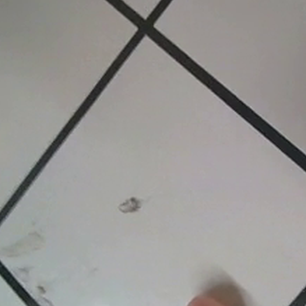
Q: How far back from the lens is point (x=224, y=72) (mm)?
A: 180
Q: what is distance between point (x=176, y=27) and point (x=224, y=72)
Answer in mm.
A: 24
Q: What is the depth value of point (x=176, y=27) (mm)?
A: 189
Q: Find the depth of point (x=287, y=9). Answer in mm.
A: 172
